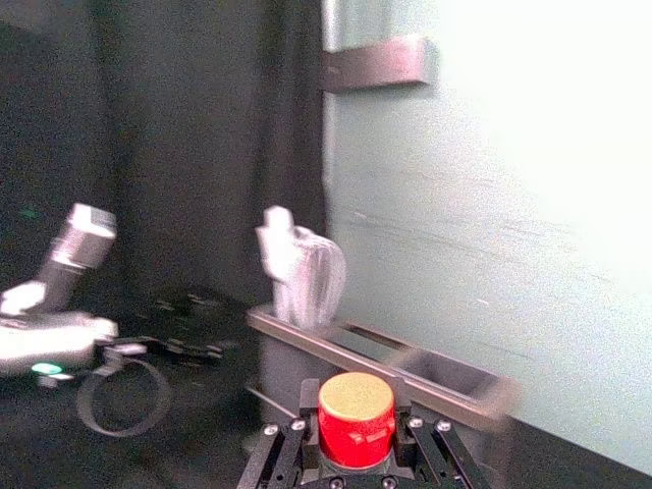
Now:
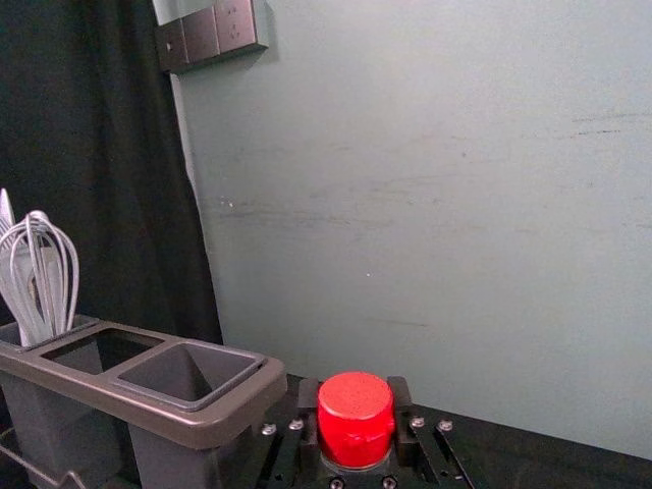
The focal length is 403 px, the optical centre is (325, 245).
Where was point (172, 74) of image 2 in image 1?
[328, 93]
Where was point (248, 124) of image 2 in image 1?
[392, 148]
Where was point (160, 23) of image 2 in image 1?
[327, 49]
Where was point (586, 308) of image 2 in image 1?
out of view
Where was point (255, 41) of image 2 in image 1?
[417, 78]
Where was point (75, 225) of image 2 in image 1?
[232, 214]
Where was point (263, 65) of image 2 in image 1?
[418, 99]
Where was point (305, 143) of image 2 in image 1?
[445, 173]
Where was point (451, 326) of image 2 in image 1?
[560, 364]
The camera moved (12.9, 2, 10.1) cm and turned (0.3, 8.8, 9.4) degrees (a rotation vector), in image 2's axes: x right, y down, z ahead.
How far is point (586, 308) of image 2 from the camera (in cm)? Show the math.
Match in image 1: out of view, so can't triangulate
Depth: about 58.3 cm
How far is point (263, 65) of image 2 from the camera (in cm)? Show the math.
Match in image 1: (418, 99)
Lens distortion: small
Without the rotation = (418, 99) rotated by (-0.3, -8.8, -9.4) degrees = (331, 96)
Disparity in x = 331 - 263 = 68 px
Pixels from centre = 331 - 325 = 6 px
Depth = (focal length * move right - pixels from centre * move ahead) / disparity = (403 * 12.9 - 6 * 10.1) / 68 = (5198.7 - 60.6) / 68 = 5138.1 / 68 = 75.6 cm
